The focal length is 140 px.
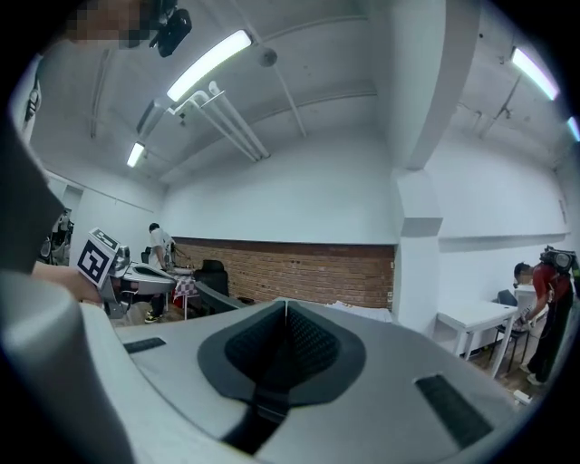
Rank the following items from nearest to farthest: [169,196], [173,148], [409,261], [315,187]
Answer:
1. [409,261]
2. [315,187]
3. [173,148]
4. [169,196]

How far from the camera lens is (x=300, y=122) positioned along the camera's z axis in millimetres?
1354

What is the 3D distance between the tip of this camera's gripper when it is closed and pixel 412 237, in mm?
1337

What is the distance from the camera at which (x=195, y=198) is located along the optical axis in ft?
7.945

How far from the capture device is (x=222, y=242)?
197.3cm

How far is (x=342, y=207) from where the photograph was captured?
132.0cm

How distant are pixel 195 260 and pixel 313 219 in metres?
2.238

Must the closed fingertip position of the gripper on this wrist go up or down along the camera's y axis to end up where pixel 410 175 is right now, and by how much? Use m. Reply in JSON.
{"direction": "up", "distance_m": 0.531}

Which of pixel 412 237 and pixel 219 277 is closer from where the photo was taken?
pixel 412 237

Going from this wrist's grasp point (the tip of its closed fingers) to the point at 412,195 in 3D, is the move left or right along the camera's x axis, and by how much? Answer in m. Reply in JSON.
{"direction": "right", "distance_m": 1.013}

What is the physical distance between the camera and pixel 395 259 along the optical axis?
107.2 cm

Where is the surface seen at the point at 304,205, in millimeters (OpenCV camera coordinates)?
(155, -274, 1485)

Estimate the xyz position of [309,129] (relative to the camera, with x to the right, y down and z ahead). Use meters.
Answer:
(0.266, -1.445, 1.682)

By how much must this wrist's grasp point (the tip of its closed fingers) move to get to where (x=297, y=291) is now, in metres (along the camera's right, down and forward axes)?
(0.081, 0.610, 1.291)

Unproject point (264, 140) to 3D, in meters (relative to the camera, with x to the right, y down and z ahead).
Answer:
(-0.426, -1.423, 1.930)

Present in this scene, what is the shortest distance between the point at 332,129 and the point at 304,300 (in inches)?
85.79

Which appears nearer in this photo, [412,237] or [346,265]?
[412,237]

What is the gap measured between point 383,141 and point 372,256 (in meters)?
1.341

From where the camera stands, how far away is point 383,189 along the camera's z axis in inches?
46.71

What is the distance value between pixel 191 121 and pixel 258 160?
131.1 centimetres

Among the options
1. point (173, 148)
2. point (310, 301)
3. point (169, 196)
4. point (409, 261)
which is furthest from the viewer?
point (169, 196)

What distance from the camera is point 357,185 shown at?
1302mm

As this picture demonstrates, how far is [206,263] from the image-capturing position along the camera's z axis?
4.930 feet

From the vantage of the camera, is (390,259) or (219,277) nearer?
(390,259)

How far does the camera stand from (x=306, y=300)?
1.341 m

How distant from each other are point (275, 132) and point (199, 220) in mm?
1956

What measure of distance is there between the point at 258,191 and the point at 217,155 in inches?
54.52
